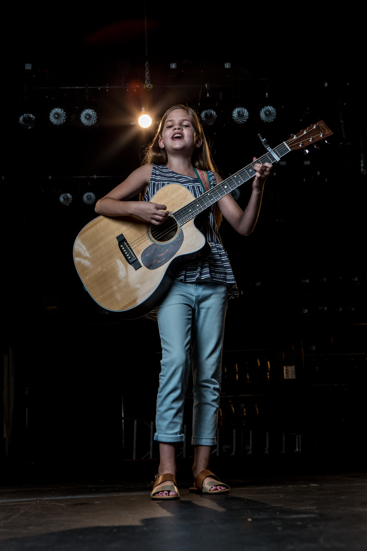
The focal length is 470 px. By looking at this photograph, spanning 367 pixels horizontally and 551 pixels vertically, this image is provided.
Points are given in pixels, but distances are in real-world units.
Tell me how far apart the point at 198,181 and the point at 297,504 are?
1.12 m

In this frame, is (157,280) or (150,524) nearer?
(150,524)

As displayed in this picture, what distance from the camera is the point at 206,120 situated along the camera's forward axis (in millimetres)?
5418

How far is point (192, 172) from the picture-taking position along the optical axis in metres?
1.82

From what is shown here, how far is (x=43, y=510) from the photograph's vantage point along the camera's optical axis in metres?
1.17

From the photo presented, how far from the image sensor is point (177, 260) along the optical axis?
5.09ft

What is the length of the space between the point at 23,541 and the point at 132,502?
445mm

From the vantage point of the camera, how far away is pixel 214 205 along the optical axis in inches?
70.9

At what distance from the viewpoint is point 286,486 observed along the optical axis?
1.45 meters

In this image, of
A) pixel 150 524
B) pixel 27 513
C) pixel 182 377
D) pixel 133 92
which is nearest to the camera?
pixel 150 524

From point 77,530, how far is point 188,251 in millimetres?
883

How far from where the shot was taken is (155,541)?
0.80m

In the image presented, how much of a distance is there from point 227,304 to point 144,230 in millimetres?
393

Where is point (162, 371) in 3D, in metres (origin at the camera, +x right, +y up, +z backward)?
(-0.07, -0.31, -1.52)

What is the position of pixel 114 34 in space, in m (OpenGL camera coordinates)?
(-0.76, 2.64, -5.20)

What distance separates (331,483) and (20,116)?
5034mm

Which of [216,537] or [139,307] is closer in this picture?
[216,537]

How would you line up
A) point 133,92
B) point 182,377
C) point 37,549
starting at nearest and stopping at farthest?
1. point 37,549
2. point 182,377
3. point 133,92

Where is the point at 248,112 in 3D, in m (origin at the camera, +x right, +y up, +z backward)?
(0.74, 1.86, -5.40)

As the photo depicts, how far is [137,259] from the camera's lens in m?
1.62

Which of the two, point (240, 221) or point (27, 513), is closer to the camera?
point (27, 513)

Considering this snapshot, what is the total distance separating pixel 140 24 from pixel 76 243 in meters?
4.20

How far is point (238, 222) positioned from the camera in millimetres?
1742
